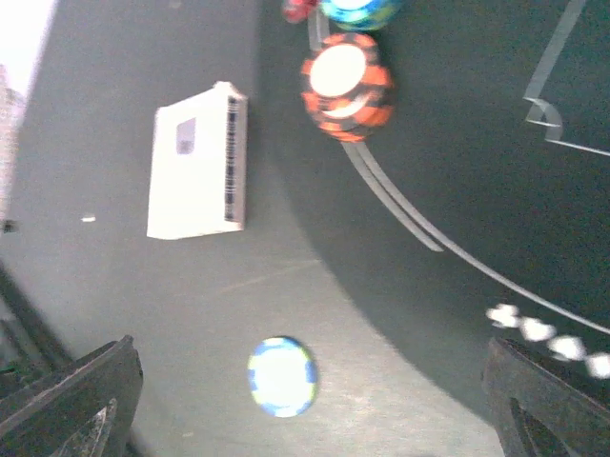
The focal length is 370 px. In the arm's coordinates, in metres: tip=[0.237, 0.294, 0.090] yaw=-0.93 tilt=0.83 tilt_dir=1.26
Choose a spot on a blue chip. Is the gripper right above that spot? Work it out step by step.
Blue chip: at (282, 373)
Going straight down, the gripper lands at: (410, 335)
Gap right in the picture ≈ -0.070 m
Gap up in the picture ≈ -0.023 m
Picture right, in the arm's axes = (cos(yaw), sin(yaw)) = (cos(-0.93), sin(-0.93)) = (0.598, -0.802)
Picture up, in the arm's axes = (-sin(yaw), cos(yaw)) = (0.802, 0.598)
Move = gap right × picture right + gap up × picture up = -0.070 × (0.598, -0.802) + (-0.023) × (0.802, 0.598) = (-0.060, 0.042) m
New position = tip + move = (0.237, 0.294) + (-0.060, 0.042) = (0.177, 0.336) m
Length of the move = √((-0.060)² + 0.042²) = 0.073 m
Lined up (within 0.02 m)? 0.073 ≥ 0.02, so no
